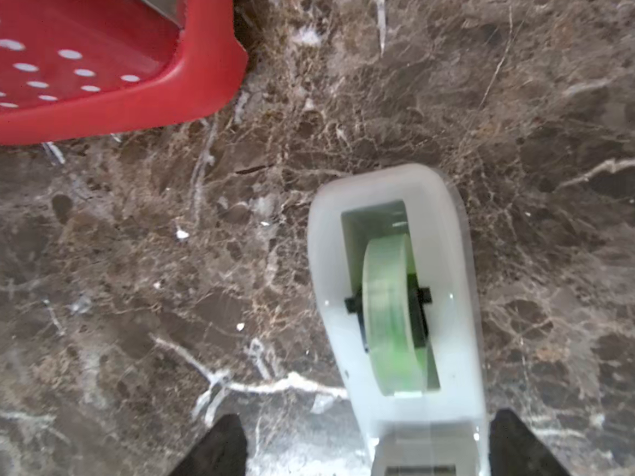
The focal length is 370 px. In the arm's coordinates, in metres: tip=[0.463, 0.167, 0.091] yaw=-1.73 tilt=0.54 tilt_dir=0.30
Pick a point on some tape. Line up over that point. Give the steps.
Tape: pixel (397, 306)
Spot straight below the gripper: (390, 388)
Gap right in the image ~ 0.005 m
Gap up in the image ~ 0.028 m
Image right, in the arm's axes = (cos(yaw), sin(yaw)) = (cos(-1.73), sin(-1.73)) = (-0.159, -0.987)
Image up, in the arm's axes = (-sin(yaw), cos(yaw)) = (0.987, -0.159)
Move = gap right * image right + gap up * image up = 0.005 * (-0.159, -0.987) + 0.028 * (0.987, -0.159) = (0.027, -0.009) m
Goal = tip + move = (0.463, 0.167) + (0.027, -0.009) = (0.490, 0.158) m
Distance to move = sqrt(0.027**2 + (-0.009)**2) = 0.028 m
Lined up before the move (within 0.02 m)? 0.028 >= 0.02, so no
